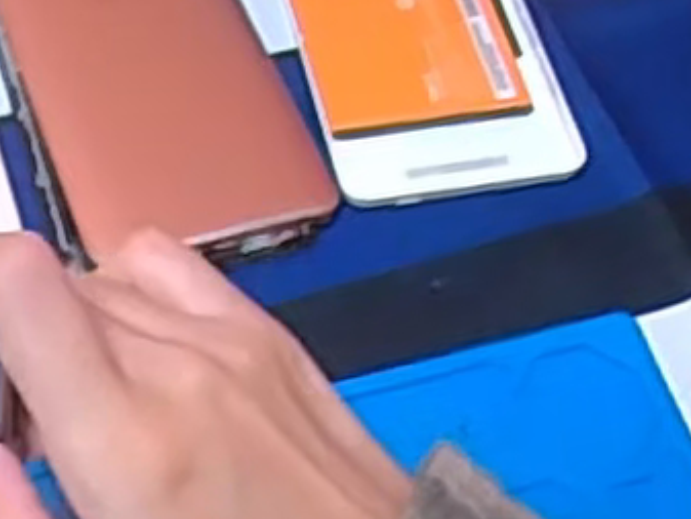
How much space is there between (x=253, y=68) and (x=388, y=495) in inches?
7.36

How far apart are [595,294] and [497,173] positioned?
0.049 m

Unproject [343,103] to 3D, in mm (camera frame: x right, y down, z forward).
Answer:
(-1, -48, 451)

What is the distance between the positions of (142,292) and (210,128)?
135 millimetres

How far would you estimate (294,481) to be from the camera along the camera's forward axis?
0.287m

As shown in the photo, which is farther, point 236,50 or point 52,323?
point 236,50

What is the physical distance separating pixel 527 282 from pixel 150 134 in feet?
0.390

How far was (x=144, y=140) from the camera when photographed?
43.3 cm

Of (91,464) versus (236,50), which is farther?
(236,50)

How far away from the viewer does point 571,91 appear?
46.1 cm

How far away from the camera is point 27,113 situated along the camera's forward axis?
0.438 metres

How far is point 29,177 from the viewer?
1.387 ft

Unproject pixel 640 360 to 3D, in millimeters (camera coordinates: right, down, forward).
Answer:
(81, 28, 408)

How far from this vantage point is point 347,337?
40.8 cm

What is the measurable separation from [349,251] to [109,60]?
97mm

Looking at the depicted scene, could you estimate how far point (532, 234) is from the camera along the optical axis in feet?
1.411

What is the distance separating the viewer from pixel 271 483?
283 millimetres

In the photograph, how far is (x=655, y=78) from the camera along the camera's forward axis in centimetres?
46.6

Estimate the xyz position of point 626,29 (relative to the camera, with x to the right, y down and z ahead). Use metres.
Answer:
(0.092, -0.075, 0.479)

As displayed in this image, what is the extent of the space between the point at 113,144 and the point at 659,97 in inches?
6.71
